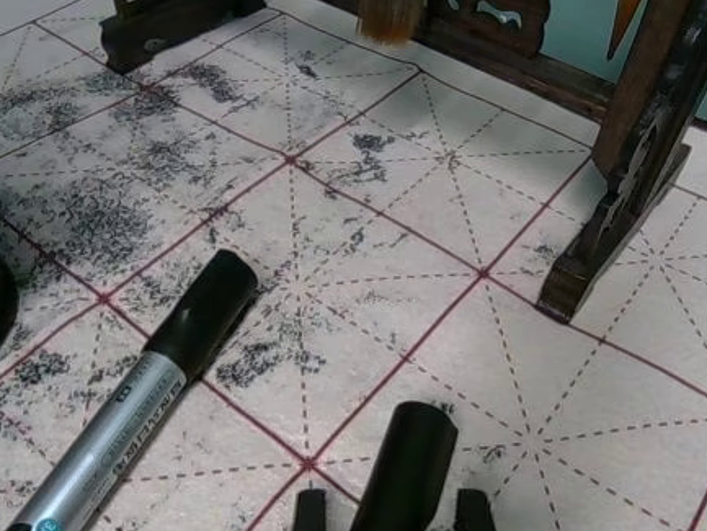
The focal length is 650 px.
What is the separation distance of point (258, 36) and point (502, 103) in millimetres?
138

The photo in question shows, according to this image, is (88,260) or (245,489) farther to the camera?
(88,260)

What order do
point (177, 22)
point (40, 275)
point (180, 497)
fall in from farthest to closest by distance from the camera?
1. point (177, 22)
2. point (40, 275)
3. point (180, 497)

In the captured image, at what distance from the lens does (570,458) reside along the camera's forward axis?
193 millimetres

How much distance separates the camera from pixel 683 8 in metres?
0.186

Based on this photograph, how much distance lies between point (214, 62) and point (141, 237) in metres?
0.129

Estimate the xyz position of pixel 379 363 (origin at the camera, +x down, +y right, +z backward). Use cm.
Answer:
(3.3, 0.9, -21.6)

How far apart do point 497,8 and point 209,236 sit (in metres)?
0.136

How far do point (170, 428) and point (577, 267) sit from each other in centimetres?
14.5

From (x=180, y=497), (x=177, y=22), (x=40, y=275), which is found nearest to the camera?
(x=180, y=497)

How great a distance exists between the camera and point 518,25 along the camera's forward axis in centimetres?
23.5

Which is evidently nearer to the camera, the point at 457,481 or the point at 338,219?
the point at 457,481

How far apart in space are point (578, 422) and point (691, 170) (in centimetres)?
14.8

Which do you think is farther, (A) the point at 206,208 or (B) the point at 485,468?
(A) the point at 206,208

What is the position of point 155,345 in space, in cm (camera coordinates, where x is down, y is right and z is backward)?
(2.5, -6.2, -20.1)

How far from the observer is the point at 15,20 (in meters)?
0.367

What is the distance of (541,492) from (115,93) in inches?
10.50

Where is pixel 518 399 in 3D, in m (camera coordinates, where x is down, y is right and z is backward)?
(0.044, 0.054, -0.207)

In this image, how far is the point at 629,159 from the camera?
194mm

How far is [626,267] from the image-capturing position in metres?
0.248

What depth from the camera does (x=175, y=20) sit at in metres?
0.343

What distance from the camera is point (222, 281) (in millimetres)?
218

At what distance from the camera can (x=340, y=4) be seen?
0.275 metres
